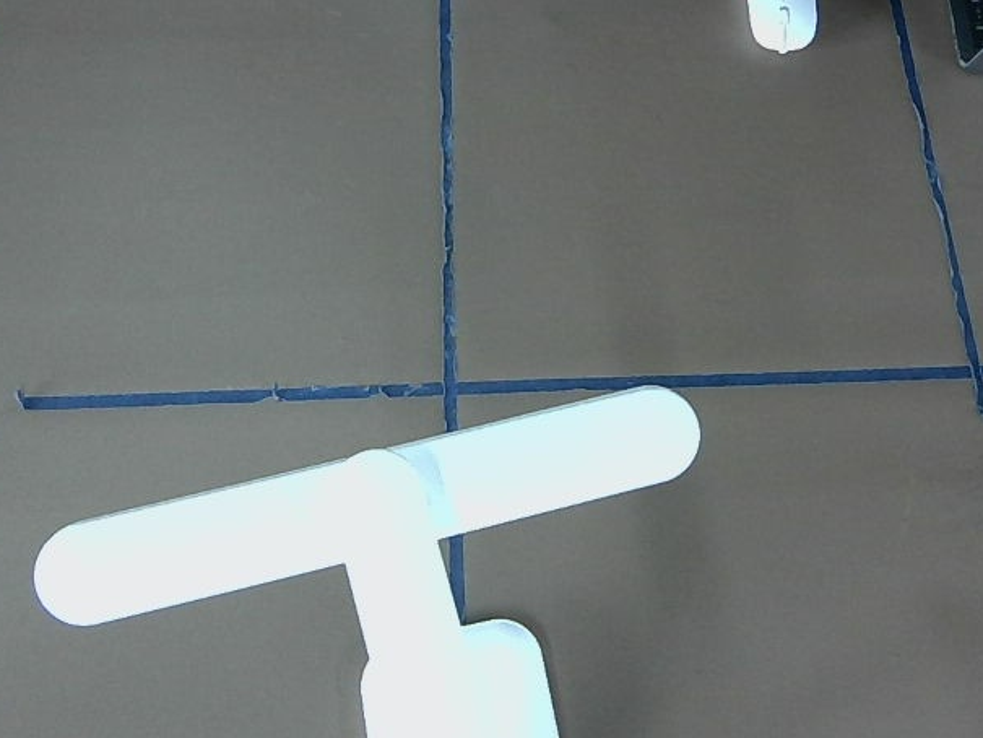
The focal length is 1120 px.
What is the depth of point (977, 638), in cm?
77.8
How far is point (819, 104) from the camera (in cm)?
95.7
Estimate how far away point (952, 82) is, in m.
0.968
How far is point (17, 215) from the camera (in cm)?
87.9
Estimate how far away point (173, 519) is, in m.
0.454
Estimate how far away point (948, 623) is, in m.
0.780
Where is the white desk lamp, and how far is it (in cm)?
(460, 724), 42.0 cm
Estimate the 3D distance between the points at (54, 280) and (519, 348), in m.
0.358
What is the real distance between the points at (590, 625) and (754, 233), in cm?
33.1
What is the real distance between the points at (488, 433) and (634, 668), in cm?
36.4
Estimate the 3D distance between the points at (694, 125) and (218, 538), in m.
0.593
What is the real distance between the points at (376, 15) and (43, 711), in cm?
58.7
